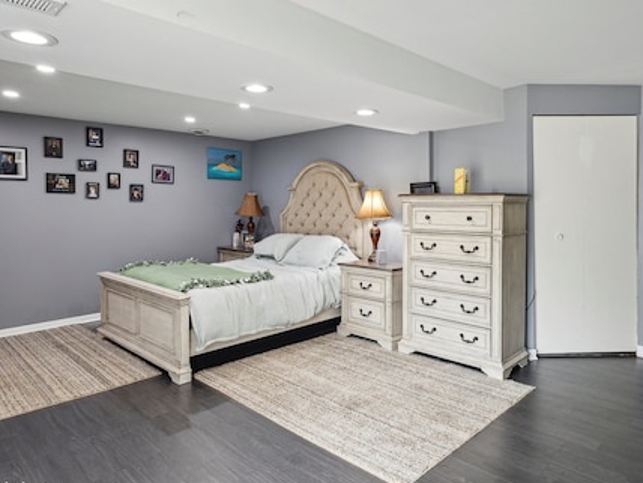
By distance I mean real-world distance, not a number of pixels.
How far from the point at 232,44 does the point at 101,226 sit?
4057 mm

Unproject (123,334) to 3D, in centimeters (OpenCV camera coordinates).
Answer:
(-175, 82, 437)

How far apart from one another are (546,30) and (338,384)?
8.77 ft

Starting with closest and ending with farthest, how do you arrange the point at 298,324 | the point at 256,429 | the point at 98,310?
the point at 256,429
the point at 298,324
the point at 98,310

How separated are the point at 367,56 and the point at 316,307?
249 centimetres

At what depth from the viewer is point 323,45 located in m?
2.41

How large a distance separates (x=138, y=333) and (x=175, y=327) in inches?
26.8

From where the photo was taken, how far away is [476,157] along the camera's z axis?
13.2 feet

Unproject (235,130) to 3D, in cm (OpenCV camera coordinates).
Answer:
(-105, -139, 576)

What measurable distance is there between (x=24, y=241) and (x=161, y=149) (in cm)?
178

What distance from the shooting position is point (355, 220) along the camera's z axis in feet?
16.6

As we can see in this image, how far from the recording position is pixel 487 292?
341cm

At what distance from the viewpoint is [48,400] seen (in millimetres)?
3290

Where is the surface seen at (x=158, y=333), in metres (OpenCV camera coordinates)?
(-1.28, 0.72, 3.86)

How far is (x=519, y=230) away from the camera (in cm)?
359

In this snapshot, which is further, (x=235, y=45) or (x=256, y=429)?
(x=256, y=429)

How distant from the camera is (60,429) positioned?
2884mm

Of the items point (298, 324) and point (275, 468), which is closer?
point (275, 468)

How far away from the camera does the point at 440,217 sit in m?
3.67

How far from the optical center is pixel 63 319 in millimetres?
5282

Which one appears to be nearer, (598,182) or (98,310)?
(598,182)

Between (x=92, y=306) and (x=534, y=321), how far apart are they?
4.67 metres

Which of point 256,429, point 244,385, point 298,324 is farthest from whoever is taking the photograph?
point 298,324
